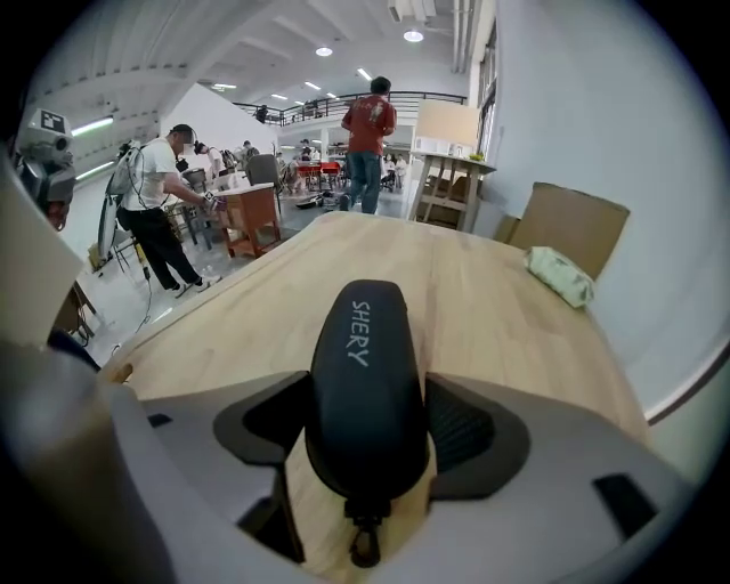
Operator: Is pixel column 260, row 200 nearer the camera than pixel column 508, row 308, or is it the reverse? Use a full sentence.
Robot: Depth-wise, of pixel column 260, row 200 and pixel column 508, row 308, the nearer is pixel column 508, row 308.
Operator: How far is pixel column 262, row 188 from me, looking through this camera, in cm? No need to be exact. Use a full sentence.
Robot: Relative to the camera, pixel column 262, row 188 sits at a depth of 130 cm.
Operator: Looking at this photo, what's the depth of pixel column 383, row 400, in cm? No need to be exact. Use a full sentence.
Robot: Pixel column 383, row 400 lies at roughly 8 cm from the camera.
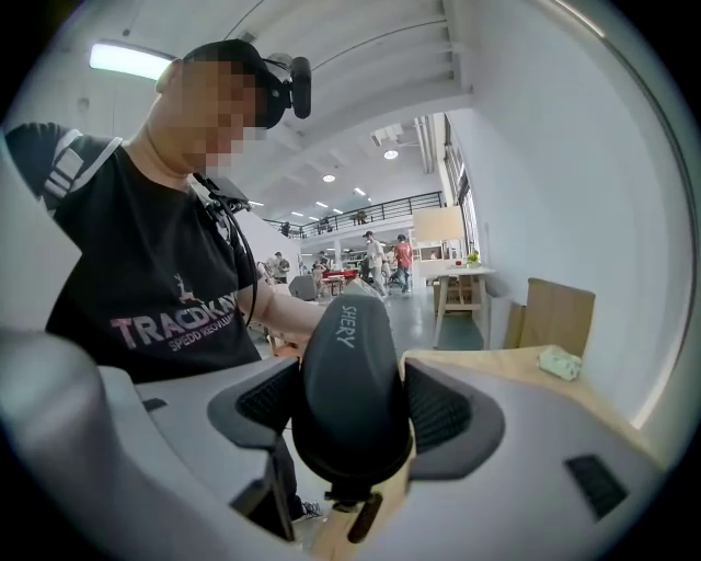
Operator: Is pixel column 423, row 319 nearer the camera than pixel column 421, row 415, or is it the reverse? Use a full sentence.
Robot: Depth-wise, of pixel column 423, row 319 and pixel column 421, row 415, the nearer is pixel column 421, row 415.
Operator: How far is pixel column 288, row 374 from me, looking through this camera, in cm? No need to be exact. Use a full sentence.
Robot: Relative to the camera, pixel column 288, row 374 sits at a depth of 9 cm.
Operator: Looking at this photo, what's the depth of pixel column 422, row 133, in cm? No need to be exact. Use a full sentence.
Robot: Pixel column 422, row 133 lies at roughly 326 cm from the camera.
